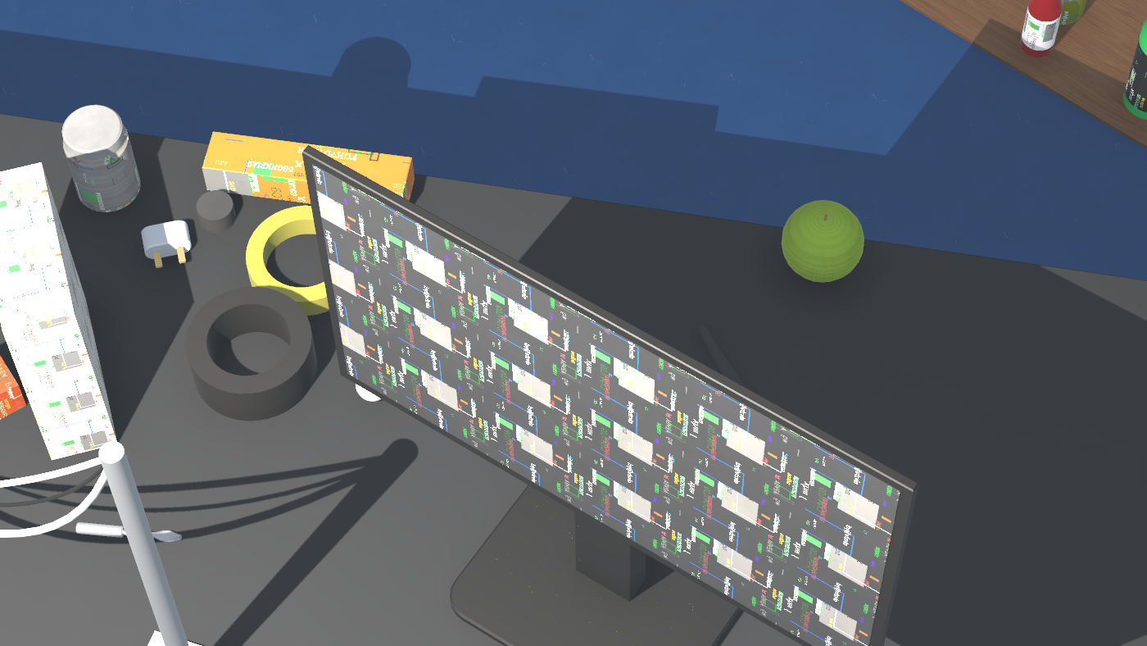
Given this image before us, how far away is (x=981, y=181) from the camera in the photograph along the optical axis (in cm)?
331.1

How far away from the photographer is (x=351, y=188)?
6.132 feet

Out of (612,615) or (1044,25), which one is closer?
(612,615)

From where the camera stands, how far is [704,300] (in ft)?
7.690

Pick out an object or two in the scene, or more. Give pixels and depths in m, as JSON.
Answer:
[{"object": "cap", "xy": [215, 211], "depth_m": 2.378}, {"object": "monitor", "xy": [604, 448], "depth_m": 1.947}]

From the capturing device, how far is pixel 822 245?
2.298 m

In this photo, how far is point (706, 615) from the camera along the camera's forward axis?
216.2 centimetres

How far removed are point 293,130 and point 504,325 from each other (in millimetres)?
1536

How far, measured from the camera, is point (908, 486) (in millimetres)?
1716

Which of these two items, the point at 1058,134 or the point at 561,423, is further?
the point at 1058,134

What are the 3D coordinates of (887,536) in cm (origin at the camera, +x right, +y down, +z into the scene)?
(22.2, 15.1, 178.3)

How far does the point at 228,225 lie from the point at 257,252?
58 millimetres

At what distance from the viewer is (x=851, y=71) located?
11.188ft

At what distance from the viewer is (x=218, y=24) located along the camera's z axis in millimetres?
3467

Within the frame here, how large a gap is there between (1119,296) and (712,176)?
1.045m

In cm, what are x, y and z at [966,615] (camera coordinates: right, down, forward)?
(33.7, 25.1, 217.0)

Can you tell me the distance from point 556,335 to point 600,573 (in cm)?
37.2

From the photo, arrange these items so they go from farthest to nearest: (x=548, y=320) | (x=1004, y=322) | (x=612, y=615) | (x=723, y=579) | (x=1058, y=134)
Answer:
(x=1058, y=134) > (x=1004, y=322) > (x=612, y=615) > (x=723, y=579) > (x=548, y=320)
